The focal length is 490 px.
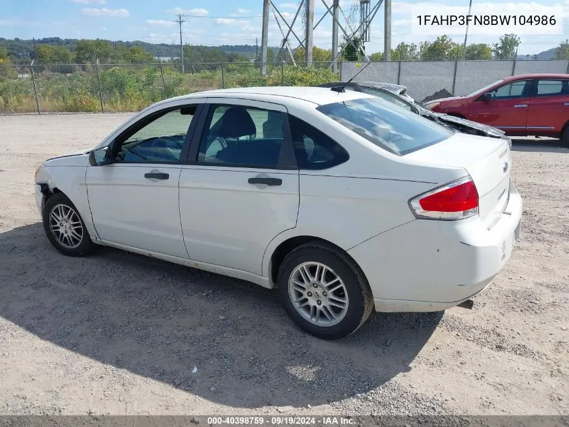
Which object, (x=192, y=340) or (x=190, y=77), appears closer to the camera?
(x=192, y=340)

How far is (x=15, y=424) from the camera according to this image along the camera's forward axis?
293cm

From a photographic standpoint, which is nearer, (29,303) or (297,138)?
(297,138)

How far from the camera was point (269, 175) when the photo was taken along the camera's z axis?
12.1ft

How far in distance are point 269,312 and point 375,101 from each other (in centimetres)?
206

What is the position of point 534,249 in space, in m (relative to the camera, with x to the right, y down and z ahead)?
(2.69, 0.39, 5.30)

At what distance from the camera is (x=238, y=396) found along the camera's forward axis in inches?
123

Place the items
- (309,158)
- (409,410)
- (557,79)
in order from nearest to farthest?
1. (409,410)
2. (309,158)
3. (557,79)

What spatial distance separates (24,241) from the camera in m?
5.91

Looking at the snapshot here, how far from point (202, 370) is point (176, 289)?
1.37 metres

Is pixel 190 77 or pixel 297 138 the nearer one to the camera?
pixel 297 138

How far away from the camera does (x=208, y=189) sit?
397cm

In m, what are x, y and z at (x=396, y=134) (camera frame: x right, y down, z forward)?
(0.85, -0.60, 3.74)

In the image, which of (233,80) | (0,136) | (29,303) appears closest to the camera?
(29,303)

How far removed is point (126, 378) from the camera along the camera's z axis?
3.32 metres

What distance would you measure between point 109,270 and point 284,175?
8.11ft

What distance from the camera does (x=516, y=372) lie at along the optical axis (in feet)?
10.8

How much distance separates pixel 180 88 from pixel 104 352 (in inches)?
882

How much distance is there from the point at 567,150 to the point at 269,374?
11.0 metres

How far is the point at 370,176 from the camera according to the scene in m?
3.26

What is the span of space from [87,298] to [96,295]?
8 centimetres

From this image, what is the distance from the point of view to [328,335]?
12.0 feet

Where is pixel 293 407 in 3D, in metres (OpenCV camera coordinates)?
(0.06, 1.18, 3.02)
